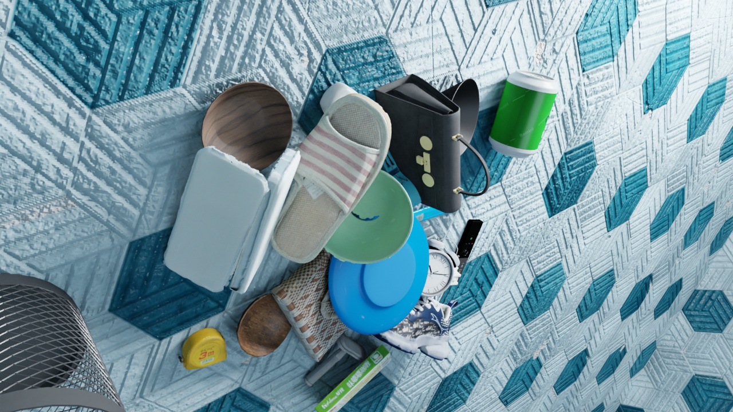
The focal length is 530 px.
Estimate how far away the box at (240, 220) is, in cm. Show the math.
Edge pixels: (288, 147), (235, 291)
Actual size across the line of sight ≈ 19.7 cm
Size in the image = √((288 − 235)² + (291 − 147)²) = 153 px
Depth = focal length × actual size / size in the image = 530 × 19.7 / 153 = 68.2 cm
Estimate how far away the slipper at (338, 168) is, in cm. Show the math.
Edge pixels: (378, 104), (274, 250)
Actual size across the line of sight ≈ 24.4 cm
Size in the image = √((378 − 274)² + (250 − 104)²) = 179 px
Depth = focal length × actual size / size in the image = 530 × 24.4 / 179 = 72.2 cm
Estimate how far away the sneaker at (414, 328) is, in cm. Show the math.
Edge pixels: (374, 335), (449, 335)
Actual size across the line of sight ≈ 14.6 cm
Size in the image = 449 − 374 = 75 px
Depth = focal length × actual size / size in the image = 530 × 14.6 / 75 = 103.2 cm
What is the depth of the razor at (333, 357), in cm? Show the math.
Edge pixels: (350, 338), (308, 386)
Actual size across the line of sight ≈ 11.8 cm
Size in the image = √((350 − 308)² + (386 − 338)²) = 64 px
Depth = focal length × actual size / size in the image = 530 × 11.8 / 64 = 97.7 cm
